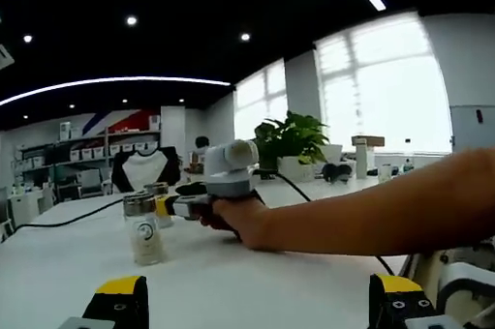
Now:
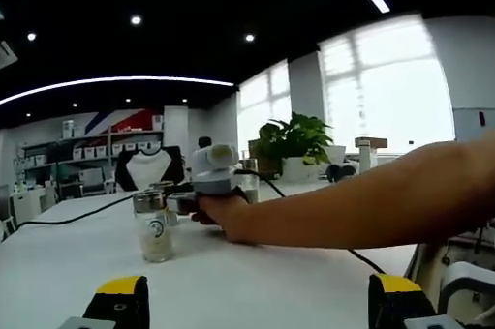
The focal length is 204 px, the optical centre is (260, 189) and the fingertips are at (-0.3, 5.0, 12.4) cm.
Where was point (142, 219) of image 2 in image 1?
[133, 222]
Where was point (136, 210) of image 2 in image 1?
[126, 213]
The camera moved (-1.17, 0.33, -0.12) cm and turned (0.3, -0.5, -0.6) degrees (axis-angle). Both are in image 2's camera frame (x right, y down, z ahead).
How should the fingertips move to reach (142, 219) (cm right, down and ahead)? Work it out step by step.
Match in image 1: (133, 222)
Lens distortion: too large to triangulate
Depth ≈ 21.3 cm
Right of the camera ≈ -14.0 cm
Down from the camera ≈ 3.5 cm
Offset = (right, down, depth) − fingertips = (-14.0, 3.5, 21.3) − (-0.3, 5.0, 12.4) = (-13.7, -1.5, 8.9) cm
Between the fingers? no
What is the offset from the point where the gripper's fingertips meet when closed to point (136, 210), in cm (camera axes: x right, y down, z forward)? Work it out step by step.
Match in image 1: (126, 213)
Lens distortion: too large to triangulate
Depth ≈ 21.3 cm
Right of the camera ≈ -15.0 cm
Down from the camera ≈ 2.5 cm
Offset = (right, down, depth) − fingertips = (-15.0, 2.5, 21.3) − (-0.3, 5.0, 12.4) = (-14.7, -2.5, 8.9) cm
Between the fingers? no
